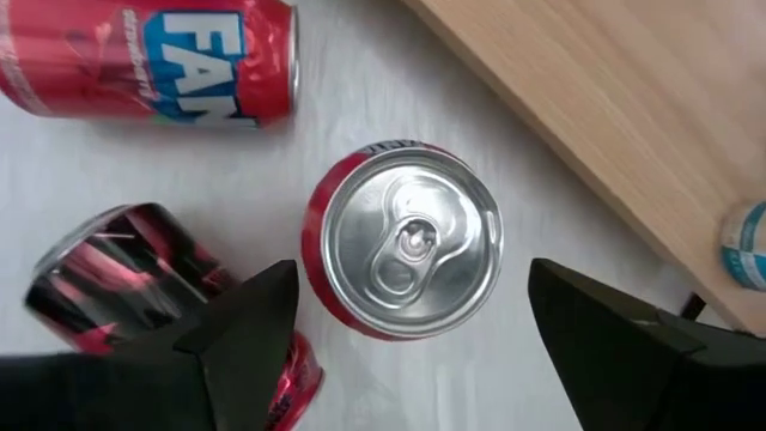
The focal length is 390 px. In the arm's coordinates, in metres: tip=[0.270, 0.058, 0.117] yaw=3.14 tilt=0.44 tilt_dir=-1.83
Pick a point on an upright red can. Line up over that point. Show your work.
Upright red can: pixel (413, 246)
Spot straight below the gripper: (411, 276)
Error right in the image ≈ 0.001 m
Error up in the image ≈ 0.010 m
Image right, in the arm's axes = (cos(yaw), sin(yaw)) = (cos(3.14), sin(3.14)) = (-1.000, 0.002)
Image up, in the arm's axes = (-sin(yaw), cos(yaw)) = (-0.002, -1.000)
Move = error right · image right + error up · image up = 0.001 · (-1.000, 0.002) + 0.010 · (-0.002, -1.000) = (-0.001, -0.010) m
Goal = tip + move = (0.270, 0.058) + (-0.001, -0.010) = (0.269, 0.048) m
Length of the move = √((-0.001)² + (-0.010)²) = 0.010 m
Lined up already (within 0.02 m)? 0.010 < 0.02, so yes
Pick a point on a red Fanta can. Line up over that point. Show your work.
Red Fanta can: pixel (156, 60)
Spot straight below the gripper: (411, 276)
Error right in the image ≈ -0.098 m
Error up in the image ≈ 0.085 m
Image right, in the arm's axes = (cos(yaw), sin(yaw)) = (cos(3.14), sin(3.14)) = (-1.000, 0.002)
Image up, in the arm's axes = (-sin(yaw), cos(yaw)) = (-0.002, -1.000)
Move = error right · image right + error up · image up = -0.098 · (-1.000, 0.002) + 0.085 · (-0.002, -1.000) = (0.098, -0.085) m
Goal = tip + move = (0.270, 0.058) + (0.098, -0.085) = (0.368, -0.027) m
Length of the move = √(0.098² + (-0.085)²) = 0.130 m
Lined up already (within 0.02 m)? 0.130 ≥ 0.02, so no
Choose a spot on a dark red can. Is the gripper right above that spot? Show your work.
Dark red can: pixel (120, 269)
Spot straight below the gripper: (411, 276)
Error right in the image ≈ -0.111 m
Error up in the image ≈ -0.001 m
Image right, in the arm's axes = (cos(yaw), sin(yaw)) = (cos(3.14), sin(3.14)) = (-1.000, 0.002)
Image up, in the arm's axes = (-sin(yaw), cos(yaw)) = (-0.002, -1.000)
Move = error right · image right + error up · image up = -0.111 · (-1.000, 0.002) + (-0.001) · (-0.002, -1.000) = (0.111, 0.001) m
Goal = tip + move = (0.270, 0.058) + (0.111, 0.001) = (0.381, 0.059) m
Length of the move = √(0.111² + 0.001²) = 0.111 m
Lined up (within 0.02 m)? 0.111 ≥ 0.02, so no
